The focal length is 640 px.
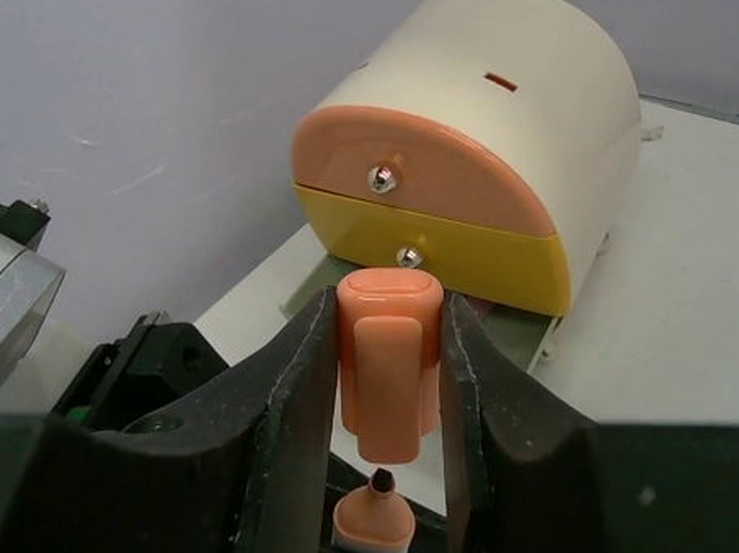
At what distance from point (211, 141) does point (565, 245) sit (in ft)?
1.36

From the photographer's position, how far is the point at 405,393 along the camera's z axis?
0.14 meters

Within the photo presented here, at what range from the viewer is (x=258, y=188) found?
731mm

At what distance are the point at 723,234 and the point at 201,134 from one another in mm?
513

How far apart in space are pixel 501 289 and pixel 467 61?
159mm

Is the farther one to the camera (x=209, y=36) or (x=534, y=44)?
(x=209, y=36)

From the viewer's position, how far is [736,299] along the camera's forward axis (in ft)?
1.66

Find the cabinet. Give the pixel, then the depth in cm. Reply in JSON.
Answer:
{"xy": [524, 59], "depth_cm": 40.6}

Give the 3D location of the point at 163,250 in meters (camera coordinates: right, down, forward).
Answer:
(-0.213, -0.028, 0.683)

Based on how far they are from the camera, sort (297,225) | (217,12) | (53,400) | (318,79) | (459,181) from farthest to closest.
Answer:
1. (297,225)
2. (318,79)
3. (217,12)
4. (459,181)
5. (53,400)

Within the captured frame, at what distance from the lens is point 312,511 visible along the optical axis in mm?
107

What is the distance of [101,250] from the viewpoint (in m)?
0.64

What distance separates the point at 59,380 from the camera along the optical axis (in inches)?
7.17

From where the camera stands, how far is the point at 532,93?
0.39 m

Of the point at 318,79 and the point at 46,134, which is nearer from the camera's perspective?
the point at 46,134

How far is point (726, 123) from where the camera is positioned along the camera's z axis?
2.087 ft

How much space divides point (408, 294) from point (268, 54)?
1.960ft

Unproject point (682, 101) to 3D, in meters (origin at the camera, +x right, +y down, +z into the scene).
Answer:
(0.359, -0.200, 0.696)
